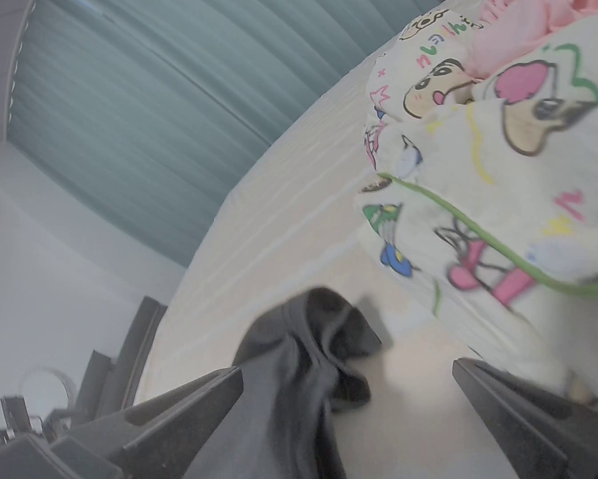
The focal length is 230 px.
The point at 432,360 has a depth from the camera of 7.9 cm.
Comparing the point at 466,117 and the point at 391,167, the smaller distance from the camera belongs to the point at 466,117.
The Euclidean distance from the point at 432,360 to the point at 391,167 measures 10.0 cm.
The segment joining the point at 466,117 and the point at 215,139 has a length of 163.8 cm.
